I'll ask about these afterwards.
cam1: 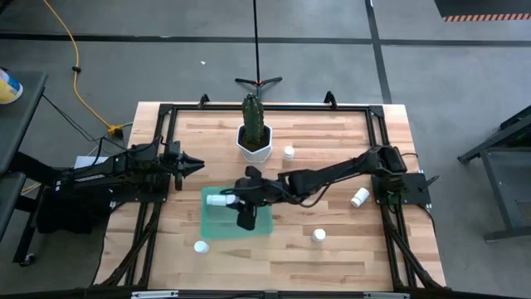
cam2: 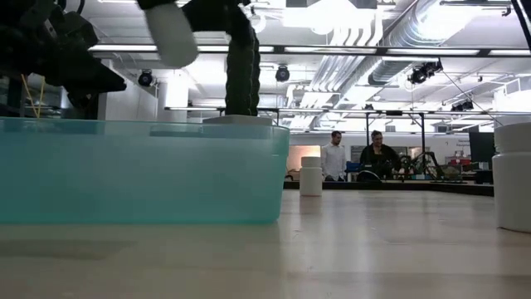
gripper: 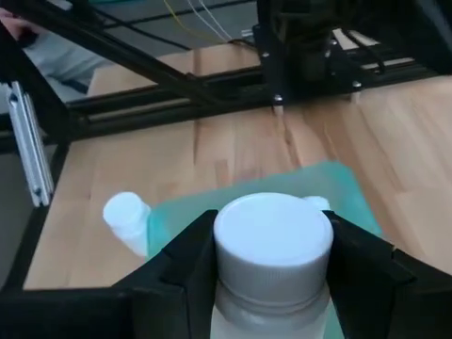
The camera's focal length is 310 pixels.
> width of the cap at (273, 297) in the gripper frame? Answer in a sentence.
The cap at (273, 297) in the gripper frame is roughly 3.1 cm across.
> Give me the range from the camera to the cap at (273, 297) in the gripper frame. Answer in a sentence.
Along the camera's viewing axis, the cap at (273, 297) in the gripper frame is 8.1 cm out.
